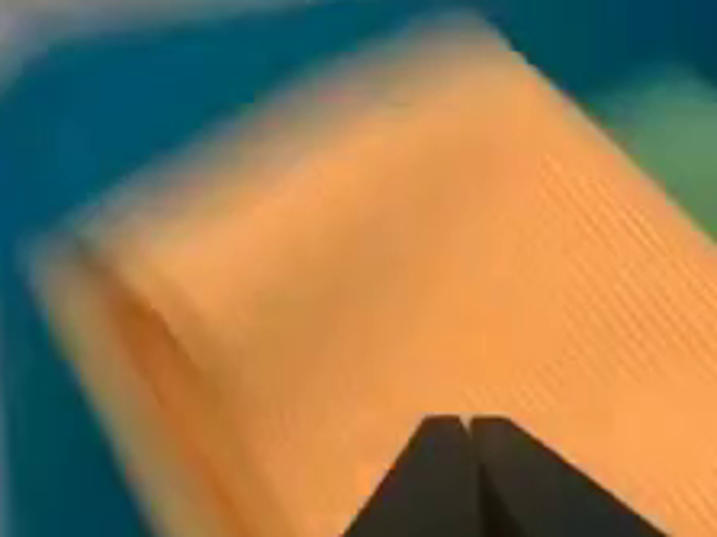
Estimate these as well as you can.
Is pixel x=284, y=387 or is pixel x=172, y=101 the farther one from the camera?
Of pixel x=284, y=387 and pixel x=172, y=101, the more remote from the camera is pixel x=172, y=101.
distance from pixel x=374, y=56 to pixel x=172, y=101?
Pixel x=374, y=56 and pixel x=172, y=101 sit about 38 millimeters from each other.
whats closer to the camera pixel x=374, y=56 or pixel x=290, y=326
From the camera's viewpoint, the closer of pixel x=374, y=56 and pixel x=290, y=326 is pixel x=290, y=326.
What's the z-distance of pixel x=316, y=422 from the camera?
In this image, the depth of pixel x=316, y=422 is roughly 151 millimeters.
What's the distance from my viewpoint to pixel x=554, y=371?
In this image, the depth of pixel x=554, y=371 is roughly 158 millimeters.
